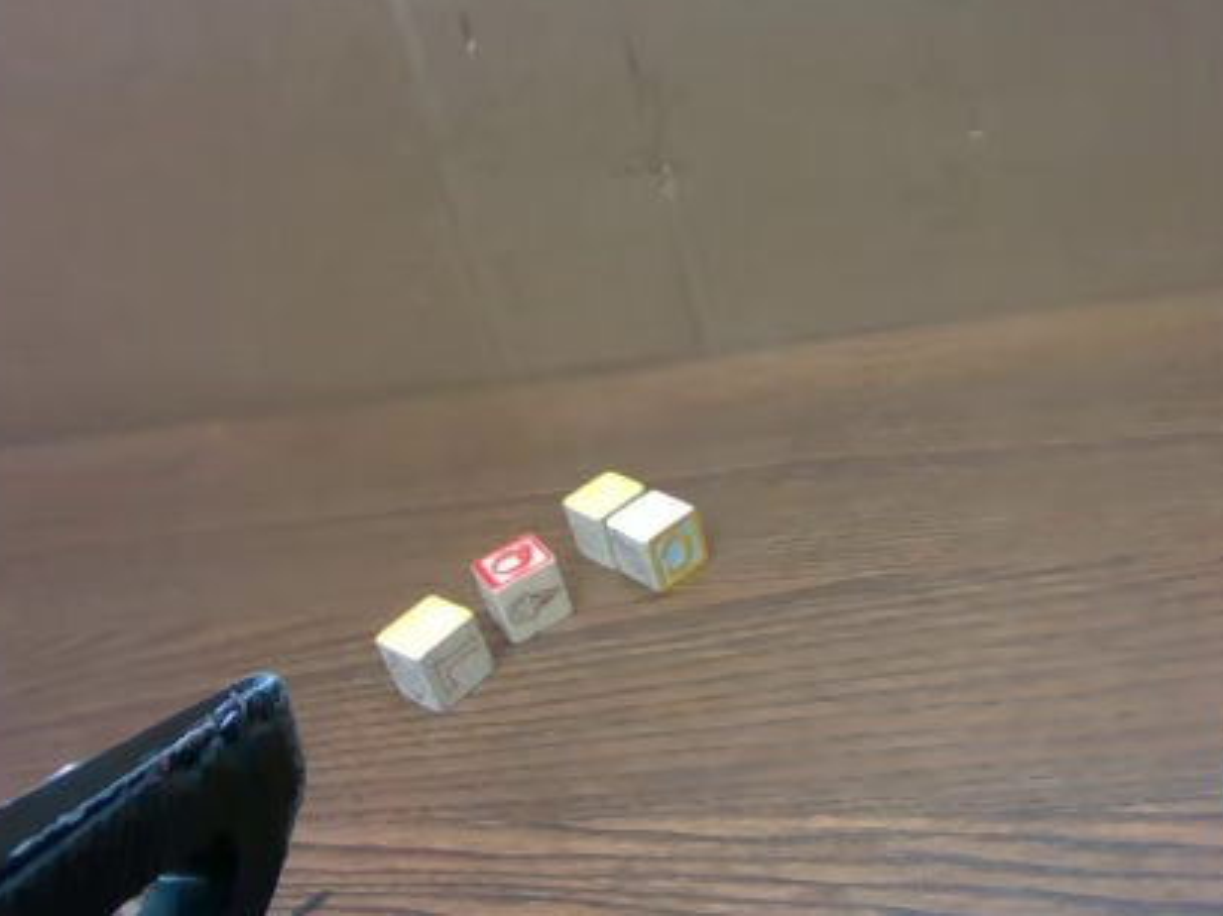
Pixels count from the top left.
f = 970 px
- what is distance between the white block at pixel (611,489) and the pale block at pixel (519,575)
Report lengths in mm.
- 65 mm
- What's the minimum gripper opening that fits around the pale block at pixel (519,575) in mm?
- 33 mm
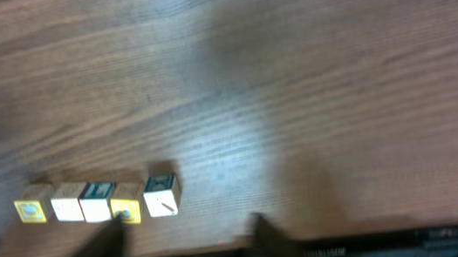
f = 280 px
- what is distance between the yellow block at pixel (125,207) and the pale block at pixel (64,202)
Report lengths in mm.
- 65 mm
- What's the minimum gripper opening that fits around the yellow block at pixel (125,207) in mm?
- 30 mm
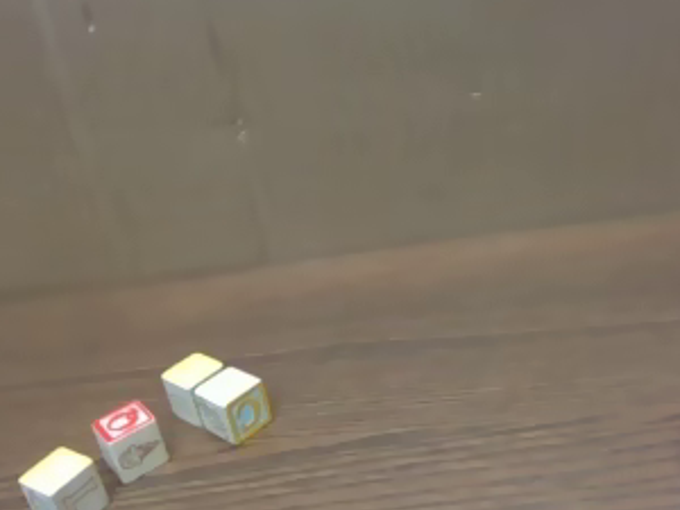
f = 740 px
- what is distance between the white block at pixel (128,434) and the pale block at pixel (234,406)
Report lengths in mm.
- 61 mm
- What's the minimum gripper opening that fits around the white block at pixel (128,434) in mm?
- 33 mm
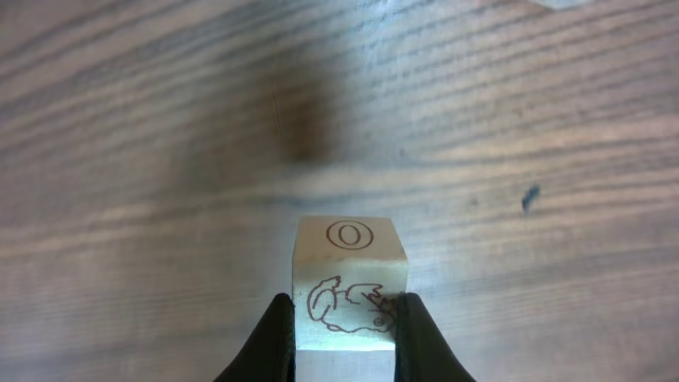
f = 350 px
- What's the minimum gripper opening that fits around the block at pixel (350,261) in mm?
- 29 mm
